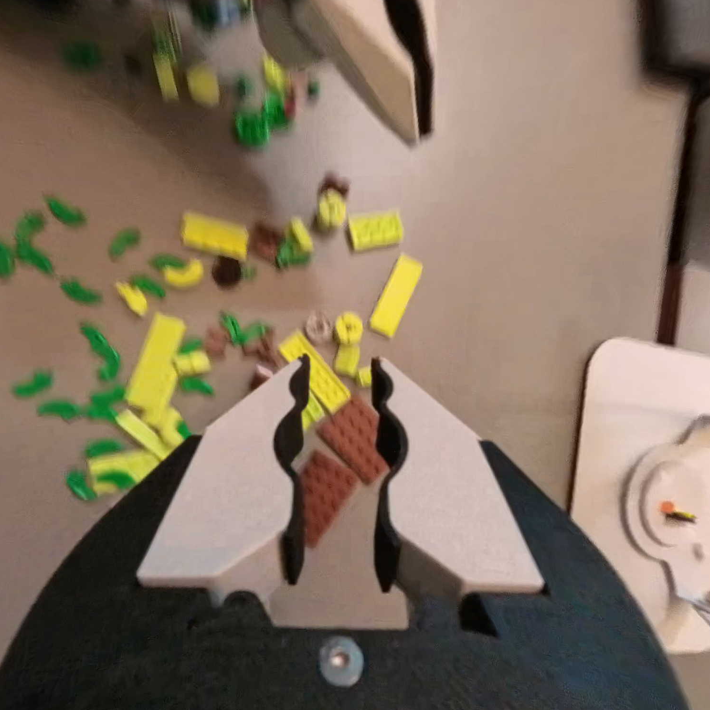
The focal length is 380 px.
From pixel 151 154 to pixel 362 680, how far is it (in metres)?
0.247

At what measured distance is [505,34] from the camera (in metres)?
0.290

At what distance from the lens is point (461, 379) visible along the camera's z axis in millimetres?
251

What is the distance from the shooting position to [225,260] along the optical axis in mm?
211

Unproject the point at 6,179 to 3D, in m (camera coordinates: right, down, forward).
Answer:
(-0.169, -0.083, 0.190)

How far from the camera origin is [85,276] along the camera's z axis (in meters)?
0.195

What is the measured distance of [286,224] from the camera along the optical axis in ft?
0.752

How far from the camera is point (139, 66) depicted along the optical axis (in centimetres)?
21.5

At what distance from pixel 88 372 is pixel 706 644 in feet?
1.540

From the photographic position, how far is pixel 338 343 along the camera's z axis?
0.753ft

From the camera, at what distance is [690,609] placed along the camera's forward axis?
0.283 meters

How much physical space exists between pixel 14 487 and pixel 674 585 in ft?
1.416

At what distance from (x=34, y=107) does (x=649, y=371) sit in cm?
40.9

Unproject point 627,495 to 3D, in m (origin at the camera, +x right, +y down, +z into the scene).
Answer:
(0.193, 0.103, 0.272)

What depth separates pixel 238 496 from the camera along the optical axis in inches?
2.92

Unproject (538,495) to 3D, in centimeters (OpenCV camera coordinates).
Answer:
(3.7, 2.9, 7.7)

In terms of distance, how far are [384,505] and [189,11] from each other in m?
0.280

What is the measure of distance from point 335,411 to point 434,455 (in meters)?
0.138
